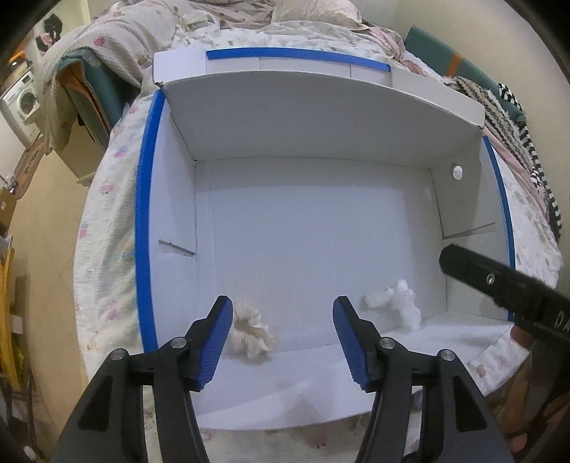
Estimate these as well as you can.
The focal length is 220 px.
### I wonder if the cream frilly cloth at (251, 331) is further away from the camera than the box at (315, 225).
Nope

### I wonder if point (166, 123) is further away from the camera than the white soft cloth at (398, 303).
Nope

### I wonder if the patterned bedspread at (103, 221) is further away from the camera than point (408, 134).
Yep

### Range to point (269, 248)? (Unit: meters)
Roughly 0.224 m.

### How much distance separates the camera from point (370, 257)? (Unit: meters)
Point (370, 257) sits about 0.235 m away.

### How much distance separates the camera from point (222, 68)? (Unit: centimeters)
The camera is 26.4 cm from point (222, 68).

